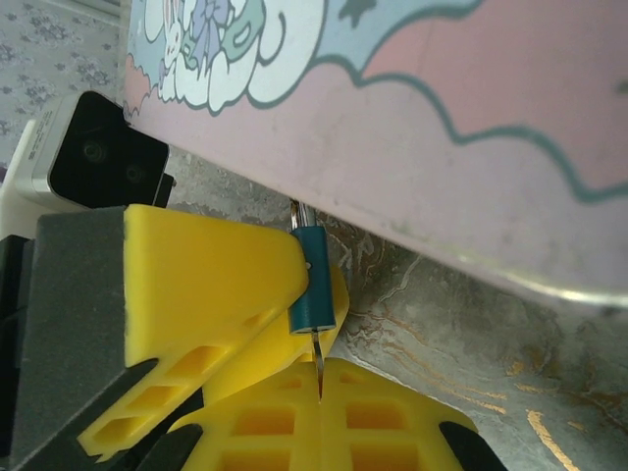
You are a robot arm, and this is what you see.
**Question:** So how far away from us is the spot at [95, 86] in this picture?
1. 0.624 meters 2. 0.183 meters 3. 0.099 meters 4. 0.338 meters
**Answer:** 1

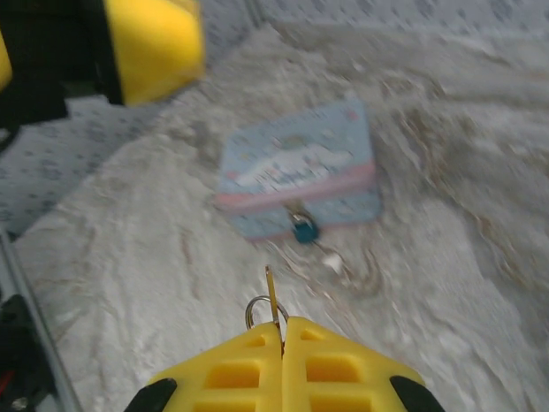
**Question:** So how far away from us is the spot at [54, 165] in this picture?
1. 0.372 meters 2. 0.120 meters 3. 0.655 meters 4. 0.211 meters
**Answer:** 3

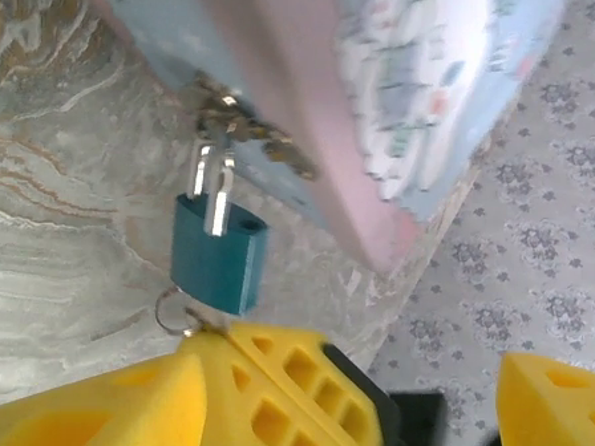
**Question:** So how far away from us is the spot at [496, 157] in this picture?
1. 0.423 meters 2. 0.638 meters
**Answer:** 2

